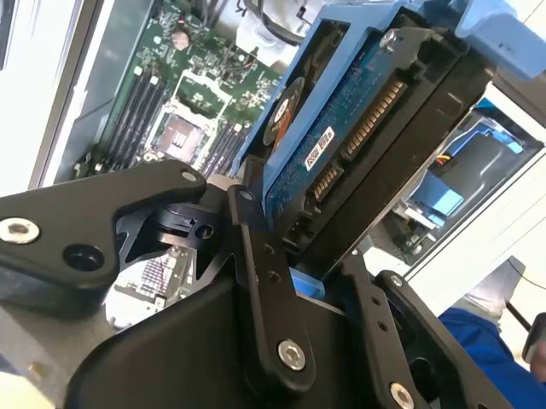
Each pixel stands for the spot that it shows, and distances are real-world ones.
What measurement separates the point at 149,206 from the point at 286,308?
45 millimetres

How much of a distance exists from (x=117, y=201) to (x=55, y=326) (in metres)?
0.031

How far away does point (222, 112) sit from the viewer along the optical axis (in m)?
0.449

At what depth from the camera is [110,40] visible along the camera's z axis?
30.1 centimetres

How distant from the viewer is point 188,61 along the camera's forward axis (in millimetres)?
419

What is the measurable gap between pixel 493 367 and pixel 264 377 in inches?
46.95

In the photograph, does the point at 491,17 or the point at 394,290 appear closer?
the point at 491,17

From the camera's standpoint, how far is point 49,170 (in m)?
0.330

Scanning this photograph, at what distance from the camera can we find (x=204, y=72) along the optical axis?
42.5 cm

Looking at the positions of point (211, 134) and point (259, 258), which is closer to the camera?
point (259, 258)

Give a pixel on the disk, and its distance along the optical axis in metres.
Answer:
(359, 129), 0.098 metres

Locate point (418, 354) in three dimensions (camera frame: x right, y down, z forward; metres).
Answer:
(0.044, 0.045, 0.100)

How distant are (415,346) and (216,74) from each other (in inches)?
15.77

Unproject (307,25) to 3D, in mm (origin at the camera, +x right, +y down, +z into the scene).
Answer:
(35, -173, 326)

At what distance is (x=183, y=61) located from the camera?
1.373 ft

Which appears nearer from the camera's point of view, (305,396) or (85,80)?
(305,396)

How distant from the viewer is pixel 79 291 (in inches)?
2.42

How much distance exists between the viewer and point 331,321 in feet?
0.300
